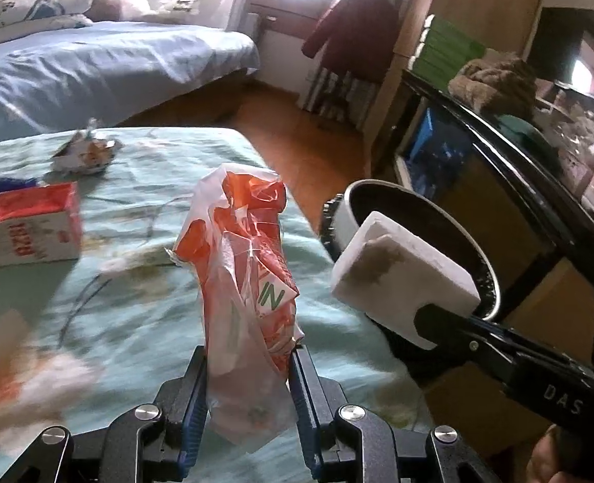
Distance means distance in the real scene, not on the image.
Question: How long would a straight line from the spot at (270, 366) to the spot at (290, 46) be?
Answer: 265.7 centimetres.

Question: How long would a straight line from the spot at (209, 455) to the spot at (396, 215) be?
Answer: 33.7 centimetres.

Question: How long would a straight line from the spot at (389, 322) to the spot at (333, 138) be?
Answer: 200.7 centimetres.

